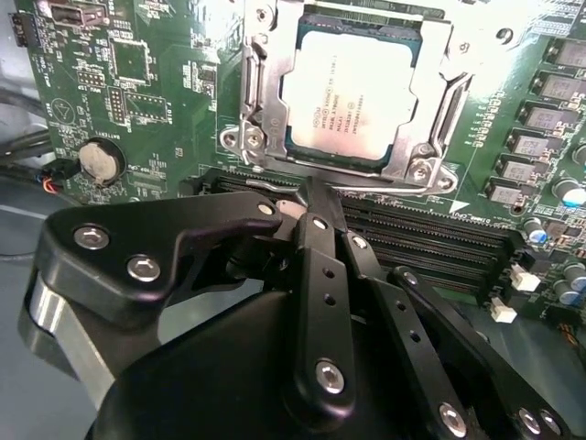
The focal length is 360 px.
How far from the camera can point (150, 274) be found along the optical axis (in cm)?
7.0

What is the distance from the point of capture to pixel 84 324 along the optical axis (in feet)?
0.217

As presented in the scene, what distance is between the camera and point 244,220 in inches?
4.03

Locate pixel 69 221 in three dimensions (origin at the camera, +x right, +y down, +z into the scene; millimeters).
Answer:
(-44, 1, 72)

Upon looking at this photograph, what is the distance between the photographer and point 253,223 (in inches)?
4.08

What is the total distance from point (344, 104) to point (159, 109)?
8.4cm

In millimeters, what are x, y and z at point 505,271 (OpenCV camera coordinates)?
(92, 23, 155)

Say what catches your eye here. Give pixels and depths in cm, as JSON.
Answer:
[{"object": "coin battery", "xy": [99, 160], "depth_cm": 17.7}, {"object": "green motherboard", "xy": [138, 82], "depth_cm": 15.8}, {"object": "cpu", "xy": [352, 96], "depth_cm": 13.5}]

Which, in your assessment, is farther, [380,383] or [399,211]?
[399,211]

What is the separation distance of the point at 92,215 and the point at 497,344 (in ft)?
0.580

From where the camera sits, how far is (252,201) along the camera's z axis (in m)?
0.113

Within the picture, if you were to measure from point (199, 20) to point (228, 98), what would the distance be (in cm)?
3.1

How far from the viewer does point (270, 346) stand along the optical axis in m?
0.074

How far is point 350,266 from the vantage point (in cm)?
11.3

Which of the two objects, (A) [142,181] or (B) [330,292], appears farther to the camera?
(A) [142,181]

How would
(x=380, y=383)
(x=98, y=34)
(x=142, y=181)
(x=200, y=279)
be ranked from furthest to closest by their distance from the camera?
(x=142, y=181) → (x=98, y=34) → (x=200, y=279) → (x=380, y=383)

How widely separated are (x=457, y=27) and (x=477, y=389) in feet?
0.364

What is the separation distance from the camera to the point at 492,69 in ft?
0.414
